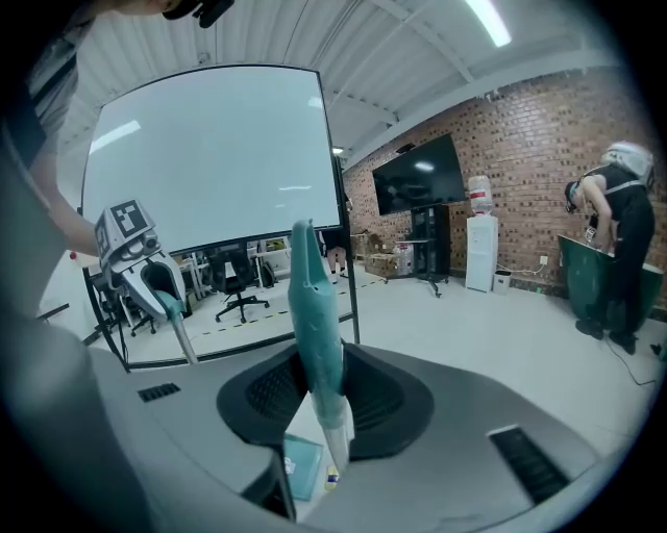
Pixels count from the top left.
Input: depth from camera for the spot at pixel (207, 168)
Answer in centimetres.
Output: Looks like 42.4 cm.
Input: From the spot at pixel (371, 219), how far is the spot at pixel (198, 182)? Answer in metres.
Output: I get 3.273 m.
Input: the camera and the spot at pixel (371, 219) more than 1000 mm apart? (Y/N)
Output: Y.
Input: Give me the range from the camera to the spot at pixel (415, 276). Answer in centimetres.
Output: About 204.8 cm from the camera.
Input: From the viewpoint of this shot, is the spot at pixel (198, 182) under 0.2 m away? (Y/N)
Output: N.
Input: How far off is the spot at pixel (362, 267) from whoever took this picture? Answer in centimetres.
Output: Its depth is about 325.3 cm.
